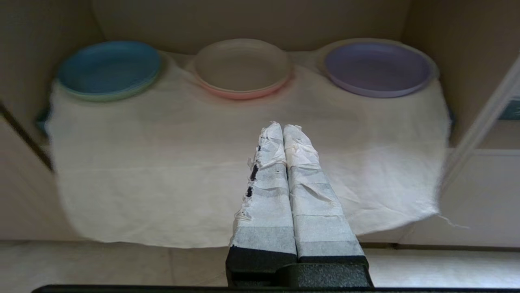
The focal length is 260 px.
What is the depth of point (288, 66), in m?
0.55
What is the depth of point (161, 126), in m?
0.47
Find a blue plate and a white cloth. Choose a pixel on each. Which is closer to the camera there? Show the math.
Blue plate: at (111, 70), depth: about 57.3 cm
White cloth: at (152, 149), depth: about 46.0 cm
Compare the depths: 46.0 < 57.3
Closer: white cloth
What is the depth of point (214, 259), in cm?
76.9
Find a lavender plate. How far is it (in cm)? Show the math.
Pixel: (380, 70)
Edge pixels: (326, 69), (431, 69)
Size in pixels = 431 - 326 = 105 px
Real size: about 20.1 cm
Distance from the camera = focal length * real size / size in pixels = 260 * 20.1 / 105 = 49.8 cm
